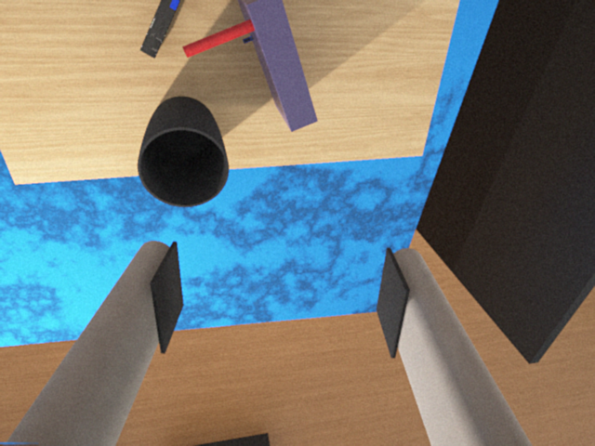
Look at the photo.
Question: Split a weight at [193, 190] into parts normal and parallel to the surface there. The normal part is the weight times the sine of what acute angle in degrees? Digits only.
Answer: 1

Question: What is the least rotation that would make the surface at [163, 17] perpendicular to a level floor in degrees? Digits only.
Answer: 90

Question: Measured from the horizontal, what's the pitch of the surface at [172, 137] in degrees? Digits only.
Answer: 0

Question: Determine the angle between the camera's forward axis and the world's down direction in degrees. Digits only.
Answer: 37

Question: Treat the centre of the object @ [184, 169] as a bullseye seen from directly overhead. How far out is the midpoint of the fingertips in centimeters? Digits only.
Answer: 9.3

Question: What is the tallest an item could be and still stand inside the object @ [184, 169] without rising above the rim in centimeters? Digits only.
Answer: 10.7

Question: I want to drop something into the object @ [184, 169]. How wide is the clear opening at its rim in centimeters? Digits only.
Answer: 7.7

